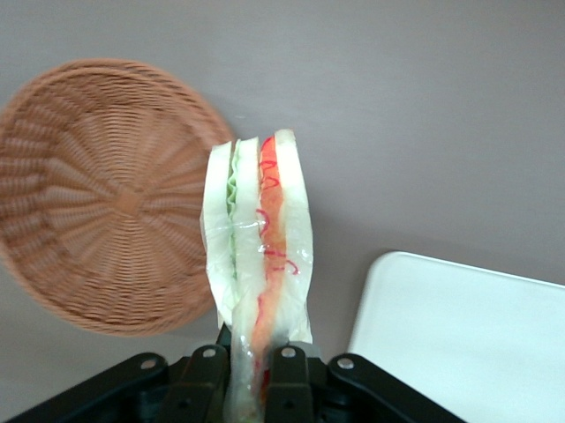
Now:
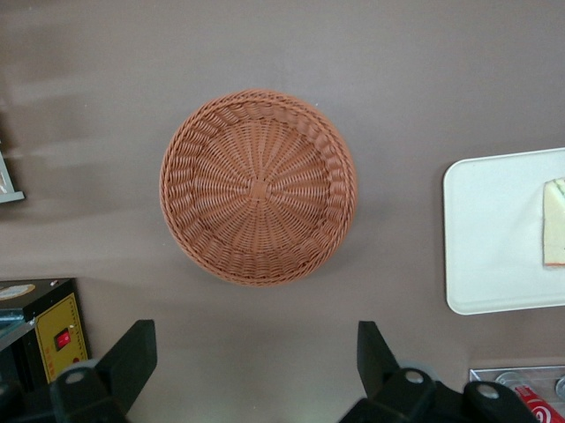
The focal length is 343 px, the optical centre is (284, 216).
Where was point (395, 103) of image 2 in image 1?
[342, 150]
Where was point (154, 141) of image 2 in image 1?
[13, 90]
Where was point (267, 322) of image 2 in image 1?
[99, 372]
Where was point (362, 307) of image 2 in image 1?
hidden
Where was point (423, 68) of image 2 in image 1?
[390, 117]
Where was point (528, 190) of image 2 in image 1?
[474, 317]
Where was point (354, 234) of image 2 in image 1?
hidden
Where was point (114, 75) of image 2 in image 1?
out of view
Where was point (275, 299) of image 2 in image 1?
[117, 346]
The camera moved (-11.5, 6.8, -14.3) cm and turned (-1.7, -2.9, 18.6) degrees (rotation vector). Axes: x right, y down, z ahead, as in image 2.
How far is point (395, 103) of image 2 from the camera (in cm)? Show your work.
Match in image 1: (342, 150)
Lens distortion: small
Corrected for the turn = (342, 150) rotated by (1.7, 2.9, -18.6) degrees = (334, 121)
Disparity in x = 334 − 395 = -61 px
Pixels from centre = 334 − 284 = 50 px
Depth = (focal length × move right − pixels from centre × move ahead) ÷ disparity = (343 × (-11.5) − 50 × (-14.3)) ÷ (-61) = (-3944.5 − (-715)) ÷ (-61) = -3229.5 ÷ (-61) = 52.9 cm
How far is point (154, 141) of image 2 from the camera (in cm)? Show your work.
Match in image 1: (13, 90)
Lens distortion: small
Corrected for the turn = (13, 90) rotated by (1.7, 2.9, -18.6) degrees = (12, 172)
Disparity in x = 12 − 154 = -142 px
Pixels from centre = 12 − 284 = -272 px
Depth = (focal length × move right − pixels from centre × move ahead) ÷ disparity = (343 × (-11.5) − (-272) × (-14.3)) ÷ (-142) = (-3944.5 − 3889.6) ÷ (-142) = -7834.1 ÷ (-142) = 55.2 cm
